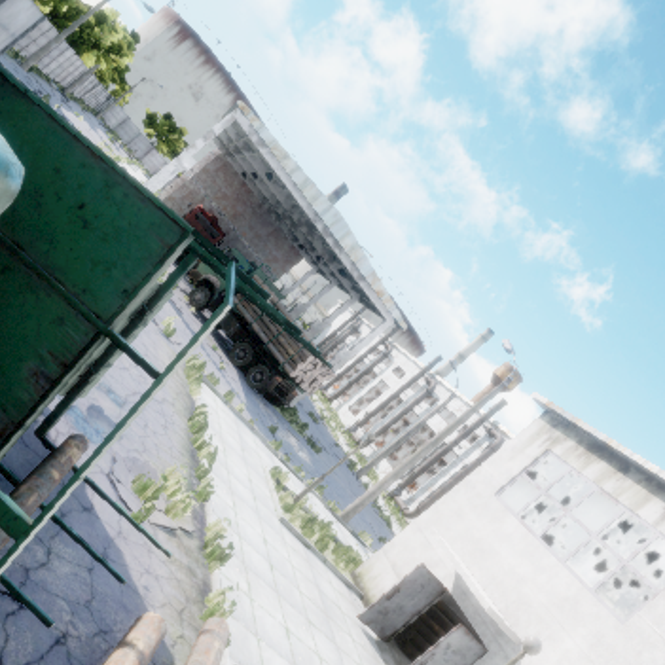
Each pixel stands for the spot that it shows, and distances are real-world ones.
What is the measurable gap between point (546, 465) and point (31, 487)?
16.0 m

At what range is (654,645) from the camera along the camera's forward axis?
11.1m

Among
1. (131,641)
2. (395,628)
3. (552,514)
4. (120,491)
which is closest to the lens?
(131,641)

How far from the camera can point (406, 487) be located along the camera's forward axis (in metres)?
51.5

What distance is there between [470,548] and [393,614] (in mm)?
2751

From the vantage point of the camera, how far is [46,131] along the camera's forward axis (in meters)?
3.27

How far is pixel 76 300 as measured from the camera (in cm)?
308

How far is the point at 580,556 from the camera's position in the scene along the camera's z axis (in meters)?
20.0

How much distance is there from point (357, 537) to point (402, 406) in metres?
39.5

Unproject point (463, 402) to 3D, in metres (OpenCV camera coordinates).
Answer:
(12.42, 6.88, 56.18)

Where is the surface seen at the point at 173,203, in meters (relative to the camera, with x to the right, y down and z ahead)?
(-12.49, -9.89, 49.84)

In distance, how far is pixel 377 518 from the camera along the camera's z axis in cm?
3466

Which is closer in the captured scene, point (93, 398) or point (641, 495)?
point (93, 398)

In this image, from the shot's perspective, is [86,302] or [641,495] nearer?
[86,302]

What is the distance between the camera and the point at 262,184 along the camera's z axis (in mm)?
43512

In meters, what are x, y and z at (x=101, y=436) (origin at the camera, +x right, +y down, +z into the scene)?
(-3.84, 1.80, 10.22)

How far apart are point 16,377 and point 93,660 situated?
4.31m

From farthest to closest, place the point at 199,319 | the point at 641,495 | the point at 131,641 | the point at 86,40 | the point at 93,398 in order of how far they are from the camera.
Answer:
1. the point at 86,40
2. the point at 199,319
3. the point at 641,495
4. the point at 93,398
5. the point at 131,641

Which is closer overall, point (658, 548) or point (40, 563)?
point (40, 563)

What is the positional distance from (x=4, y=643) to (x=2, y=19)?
14.9 m

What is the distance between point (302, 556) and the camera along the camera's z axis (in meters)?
15.2

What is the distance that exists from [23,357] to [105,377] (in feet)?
32.8

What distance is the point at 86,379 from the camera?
27.8 ft
